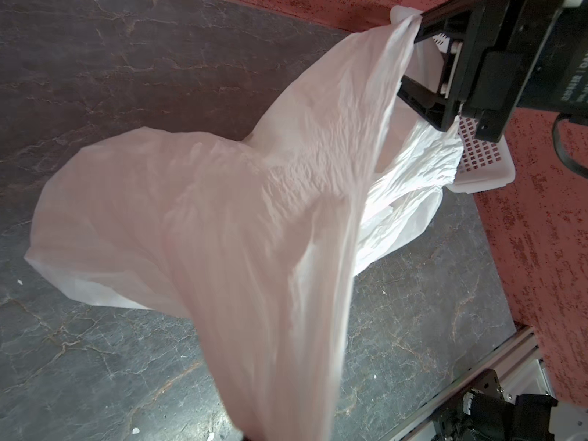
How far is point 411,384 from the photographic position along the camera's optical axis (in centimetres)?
43.4

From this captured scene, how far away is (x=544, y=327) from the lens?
62.6 centimetres

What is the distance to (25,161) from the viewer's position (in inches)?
10.08

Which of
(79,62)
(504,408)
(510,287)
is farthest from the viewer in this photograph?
(510,287)

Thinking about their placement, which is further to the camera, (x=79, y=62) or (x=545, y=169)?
(x=545, y=169)

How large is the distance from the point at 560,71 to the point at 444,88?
0.05 metres

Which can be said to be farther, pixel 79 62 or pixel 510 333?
pixel 510 333

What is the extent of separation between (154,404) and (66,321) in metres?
0.12

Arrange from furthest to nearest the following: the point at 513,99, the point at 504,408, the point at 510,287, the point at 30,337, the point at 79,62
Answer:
the point at 510,287 → the point at 504,408 → the point at 79,62 → the point at 30,337 → the point at 513,99

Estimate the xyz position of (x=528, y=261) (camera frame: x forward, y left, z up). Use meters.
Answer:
(0.634, -0.577, -0.094)

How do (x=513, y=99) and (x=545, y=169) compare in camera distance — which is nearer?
(x=513, y=99)

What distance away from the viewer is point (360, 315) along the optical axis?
41.6 cm

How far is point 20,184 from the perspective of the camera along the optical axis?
0.821 ft

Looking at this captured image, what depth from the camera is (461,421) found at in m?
0.45

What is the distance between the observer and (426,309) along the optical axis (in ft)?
1.61

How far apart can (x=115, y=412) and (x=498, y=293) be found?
770 mm

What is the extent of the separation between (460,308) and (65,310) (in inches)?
26.01

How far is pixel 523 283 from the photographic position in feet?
2.13

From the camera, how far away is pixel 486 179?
0.53 metres

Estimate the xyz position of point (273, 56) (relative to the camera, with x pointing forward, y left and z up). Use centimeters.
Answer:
(44.7, 3.7, 27.8)

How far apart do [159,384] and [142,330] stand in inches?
2.30

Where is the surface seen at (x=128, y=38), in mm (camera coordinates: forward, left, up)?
(334, 230, 236)
